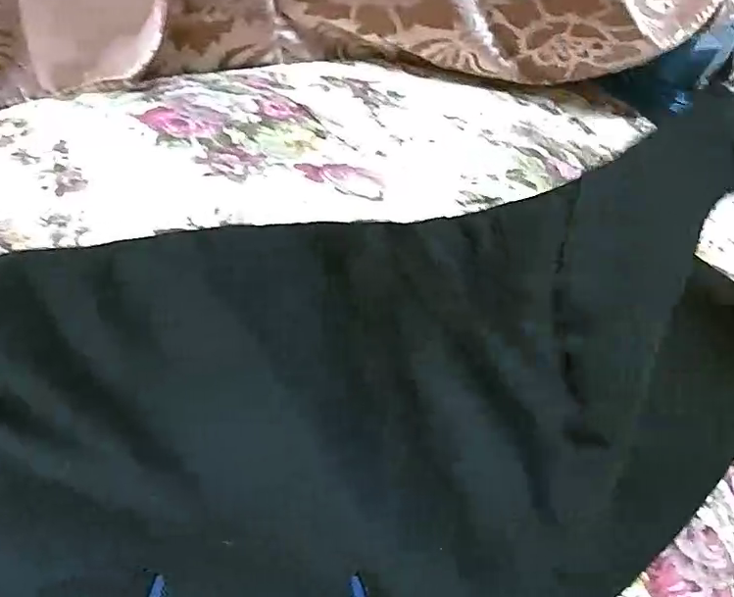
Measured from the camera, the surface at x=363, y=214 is 38.7 cm away.
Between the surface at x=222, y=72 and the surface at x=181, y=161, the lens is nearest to the surface at x=181, y=161.
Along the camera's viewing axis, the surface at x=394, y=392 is 22.7 cm out.
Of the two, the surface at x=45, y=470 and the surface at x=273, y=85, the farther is the surface at x=273, y=85.
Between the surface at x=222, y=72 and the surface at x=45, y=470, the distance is 52.0 cm.
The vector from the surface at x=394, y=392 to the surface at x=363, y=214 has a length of 18.4 cm.
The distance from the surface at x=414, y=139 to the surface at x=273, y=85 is 14.2 cm.
